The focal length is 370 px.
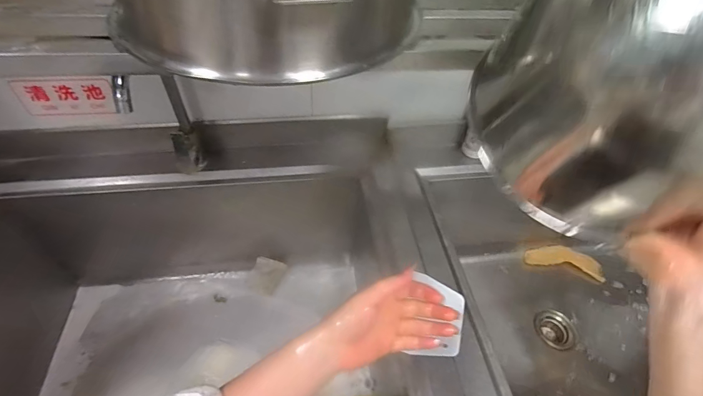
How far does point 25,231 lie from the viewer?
81.2 cm

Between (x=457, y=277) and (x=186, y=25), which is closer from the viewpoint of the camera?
(x=186, y=25)

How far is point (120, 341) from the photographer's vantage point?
3.150ft

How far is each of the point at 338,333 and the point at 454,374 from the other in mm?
316

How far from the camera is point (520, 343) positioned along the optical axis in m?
1.062

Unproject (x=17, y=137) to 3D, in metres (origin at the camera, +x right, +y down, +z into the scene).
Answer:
(-0.721, -0.132, 0.798)

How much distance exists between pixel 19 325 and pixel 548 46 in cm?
107.7

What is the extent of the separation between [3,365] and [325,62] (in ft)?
2.855

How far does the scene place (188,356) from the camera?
0.933 meters

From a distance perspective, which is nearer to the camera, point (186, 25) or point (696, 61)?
point (696, 61)

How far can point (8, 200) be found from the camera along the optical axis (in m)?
0.758

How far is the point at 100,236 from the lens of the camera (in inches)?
39.30

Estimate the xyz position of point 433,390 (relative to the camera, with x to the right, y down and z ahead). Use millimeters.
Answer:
(129, 301, 579)

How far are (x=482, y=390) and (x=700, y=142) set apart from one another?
1.611 ft

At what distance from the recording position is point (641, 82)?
22.8 cm

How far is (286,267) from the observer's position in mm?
1112

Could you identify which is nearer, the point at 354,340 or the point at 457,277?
the point at 354,340

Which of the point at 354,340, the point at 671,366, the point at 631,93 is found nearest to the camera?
the point at 631,93

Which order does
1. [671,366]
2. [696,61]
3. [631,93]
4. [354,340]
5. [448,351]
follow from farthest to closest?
[448,351] → [354,340] → [671,366] → [631,93] → [696,61]

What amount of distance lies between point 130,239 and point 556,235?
4.315 feet

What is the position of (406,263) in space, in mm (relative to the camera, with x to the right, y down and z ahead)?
(107, 129, 725)

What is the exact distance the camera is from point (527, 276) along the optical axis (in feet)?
4.049

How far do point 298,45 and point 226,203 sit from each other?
819 millimetres
